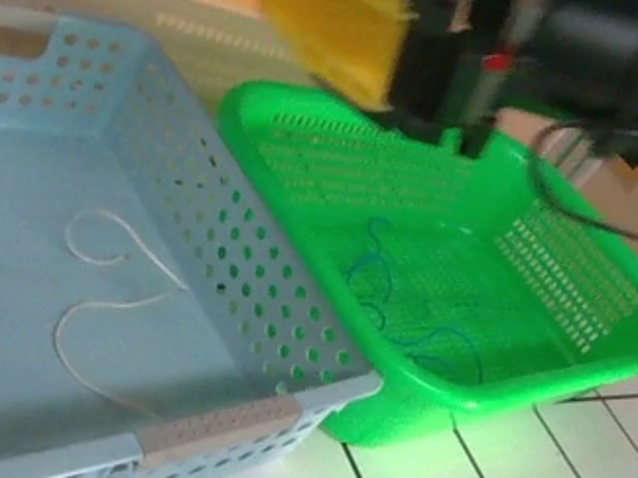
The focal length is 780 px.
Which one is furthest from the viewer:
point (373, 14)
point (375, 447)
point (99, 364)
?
point (375, 447)

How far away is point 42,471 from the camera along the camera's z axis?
254mm

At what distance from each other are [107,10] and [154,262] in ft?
0.645

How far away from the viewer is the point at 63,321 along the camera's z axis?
1.339 ft

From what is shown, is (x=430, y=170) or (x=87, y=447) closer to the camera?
(x=87, y=447)

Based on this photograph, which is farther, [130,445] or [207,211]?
[207,211]

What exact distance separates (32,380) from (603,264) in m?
0.478

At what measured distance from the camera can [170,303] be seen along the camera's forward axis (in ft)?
1.500

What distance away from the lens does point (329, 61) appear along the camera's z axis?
28.9 cm

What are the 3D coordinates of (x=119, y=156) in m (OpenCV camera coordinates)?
(-0.132, -0.055, 0.528)

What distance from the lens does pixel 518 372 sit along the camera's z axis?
23.64 inches

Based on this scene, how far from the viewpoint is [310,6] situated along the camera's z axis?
11.56 inches

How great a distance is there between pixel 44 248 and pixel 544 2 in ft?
1.041

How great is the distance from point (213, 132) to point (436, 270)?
261 mm

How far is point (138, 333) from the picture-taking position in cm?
43.0

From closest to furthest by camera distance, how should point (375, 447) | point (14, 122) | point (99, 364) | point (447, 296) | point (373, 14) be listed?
point (373, 14), point (99, 364), point (375, 447), point (14, 122), point (447, 296)

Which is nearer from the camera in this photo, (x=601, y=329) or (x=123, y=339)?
(x=123, y=339)

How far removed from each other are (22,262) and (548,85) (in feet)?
0.982

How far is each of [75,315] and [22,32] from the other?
0.174 metres

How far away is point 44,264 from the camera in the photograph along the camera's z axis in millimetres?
433

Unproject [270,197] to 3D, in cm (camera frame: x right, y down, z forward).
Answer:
(-2.6, -2.2, 43.0)

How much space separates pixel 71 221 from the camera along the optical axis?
468 mm

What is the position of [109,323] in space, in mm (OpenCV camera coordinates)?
(-112, 46, 424)
